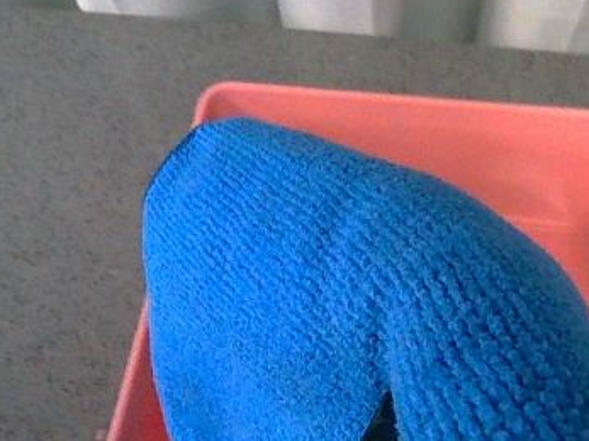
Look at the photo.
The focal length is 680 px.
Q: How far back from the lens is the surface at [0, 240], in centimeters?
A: about 46.8 cm
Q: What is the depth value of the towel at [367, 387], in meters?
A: about 0.096 m
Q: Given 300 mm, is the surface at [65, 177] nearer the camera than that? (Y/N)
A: N
